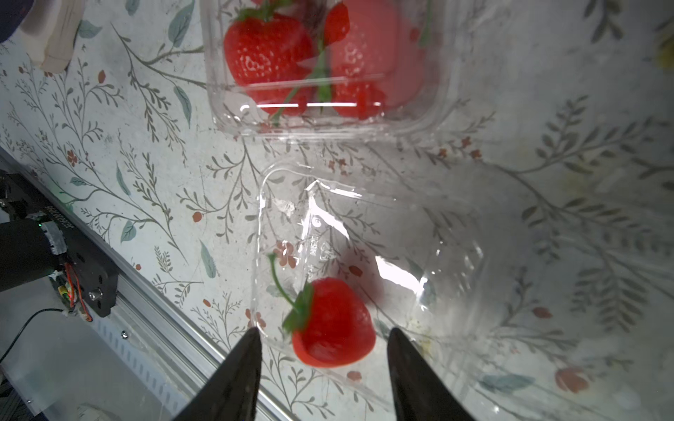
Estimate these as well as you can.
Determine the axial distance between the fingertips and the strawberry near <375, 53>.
2.8 centimetres
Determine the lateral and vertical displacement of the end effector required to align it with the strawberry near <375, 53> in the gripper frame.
1.5 centimetres right, 9.5 centimetres up
